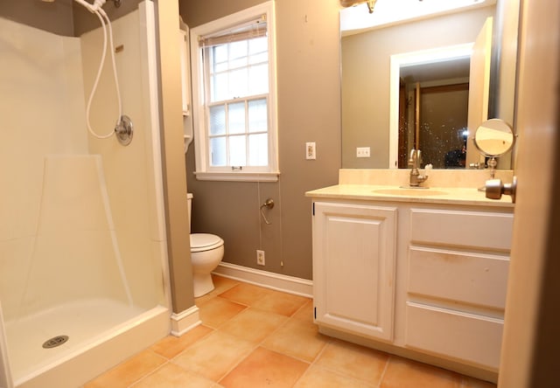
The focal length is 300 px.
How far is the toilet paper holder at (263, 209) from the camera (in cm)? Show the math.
Endpoints: (271, 198), (265, 223)
Physical size ≈ 20.2 cm
Apparent size = √((271 - 265)² + (223 - 198)²) = 26 px
Depth = focal length · physical size / apparent size = 300 · 20.2 / 26 = 233.1 cm
